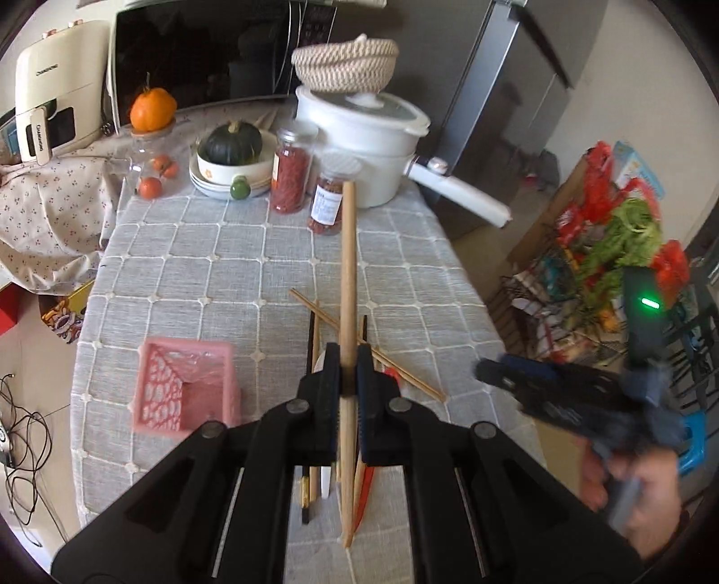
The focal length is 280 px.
What depth does the camera see the green squash at pixel (231, 144) at in centimeters? Use a full sentence. -> The range from the camera to the green squash at pixel (231, 144) is 37.5 cm.
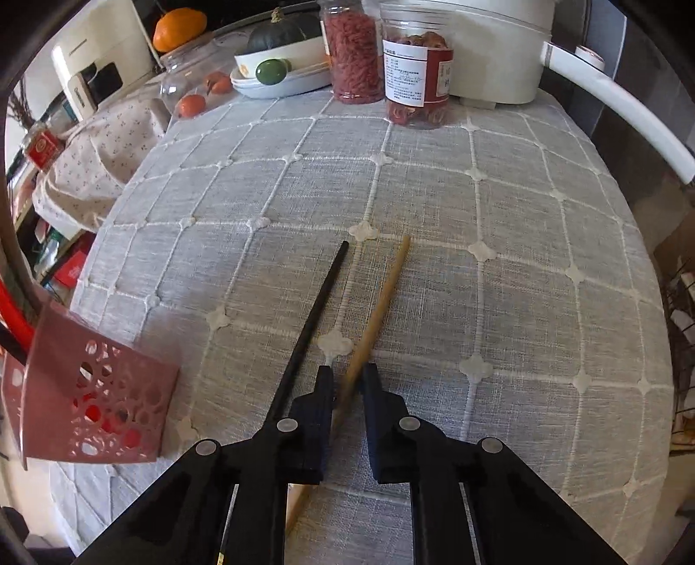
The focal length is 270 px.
What depth does the camera see the black chopstick at pixel (310, 330) at in centimeters? Use a full sentence. -> The range from the camera to the black chopstick at pixel (310, 330) is 13.5 cm.
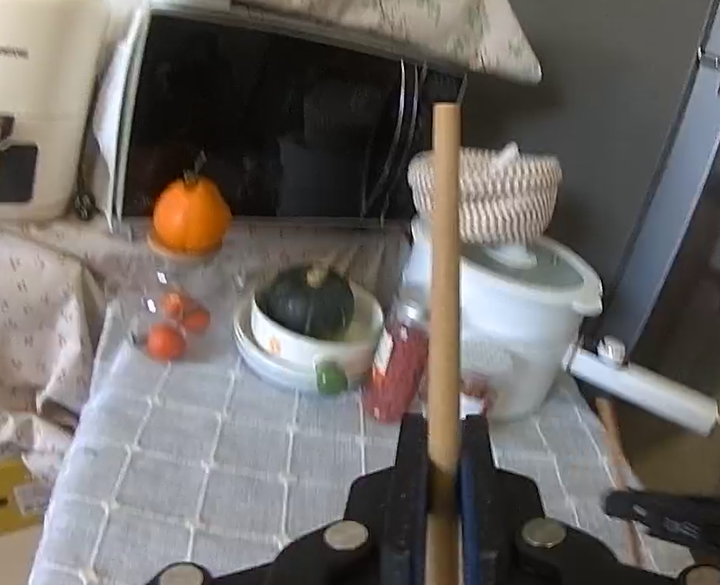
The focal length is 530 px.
What depth does the camera see the microwave at pixel (286, 134) at in centimeters? Use a full sentence. -> The range from the camera to the microwave at pixel (286, 134) is 62.4 cm.
